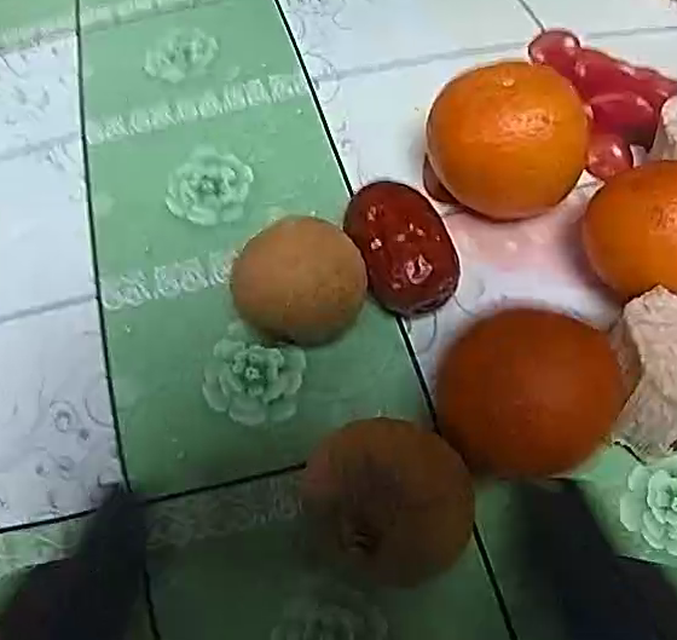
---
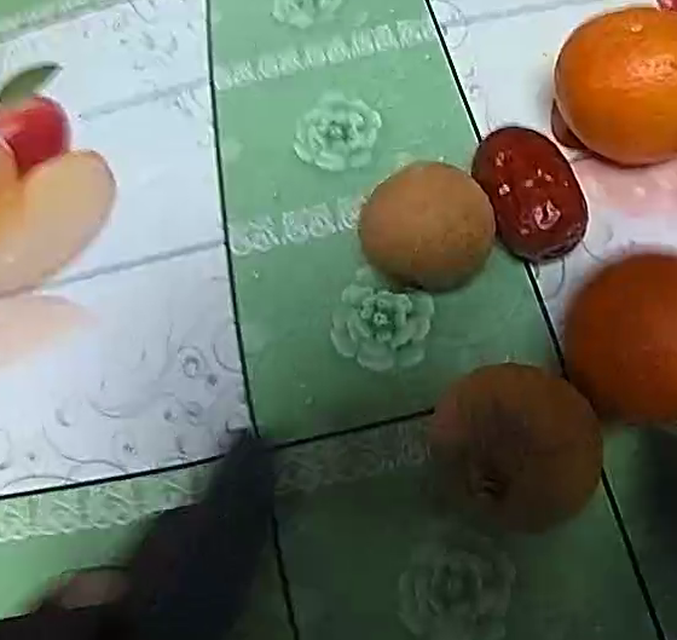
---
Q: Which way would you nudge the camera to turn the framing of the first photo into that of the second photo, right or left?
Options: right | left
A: left
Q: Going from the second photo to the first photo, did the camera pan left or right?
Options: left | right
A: right
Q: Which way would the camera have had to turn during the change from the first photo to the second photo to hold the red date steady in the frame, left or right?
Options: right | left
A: right
